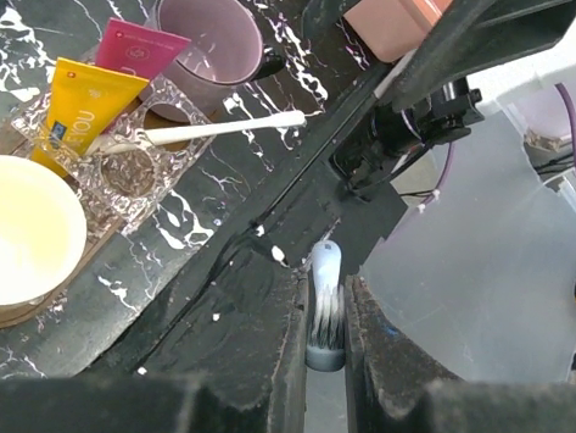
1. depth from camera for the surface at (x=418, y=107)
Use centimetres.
Approximately 55.4 centimetres
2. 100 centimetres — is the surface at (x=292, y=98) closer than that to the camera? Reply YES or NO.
YES
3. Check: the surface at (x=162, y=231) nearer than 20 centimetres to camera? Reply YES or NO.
NO
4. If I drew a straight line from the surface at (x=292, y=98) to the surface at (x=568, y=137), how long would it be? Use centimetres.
Approximately 50.7 centimetres
